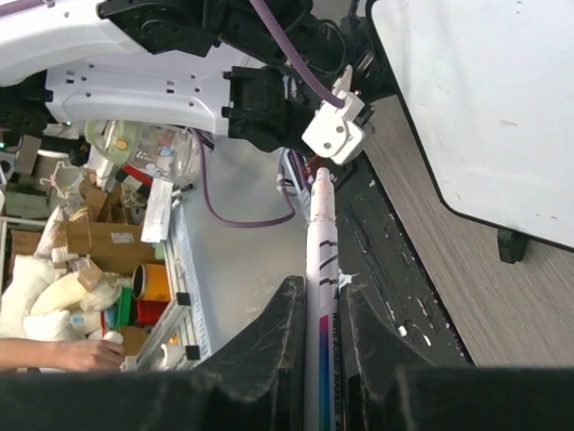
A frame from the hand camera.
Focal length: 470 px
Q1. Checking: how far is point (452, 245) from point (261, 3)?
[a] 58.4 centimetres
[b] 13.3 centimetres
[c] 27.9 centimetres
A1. c

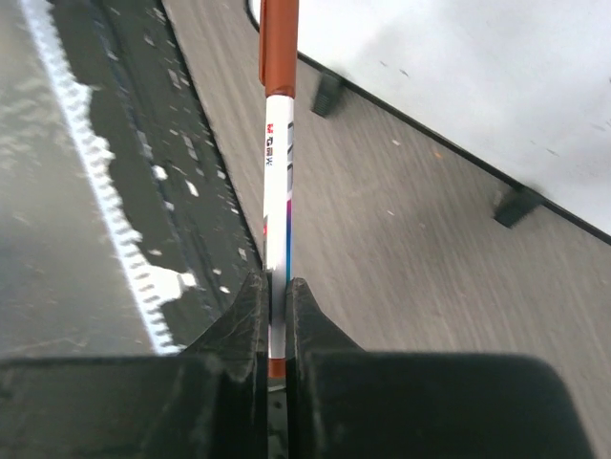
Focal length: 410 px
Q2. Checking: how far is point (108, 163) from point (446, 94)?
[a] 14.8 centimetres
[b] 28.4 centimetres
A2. b

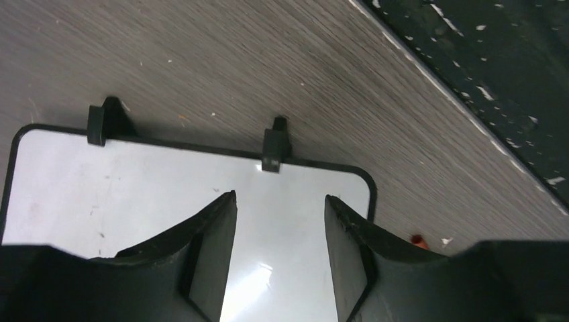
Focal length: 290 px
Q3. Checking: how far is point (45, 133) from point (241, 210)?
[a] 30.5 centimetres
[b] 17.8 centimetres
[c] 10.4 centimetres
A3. b

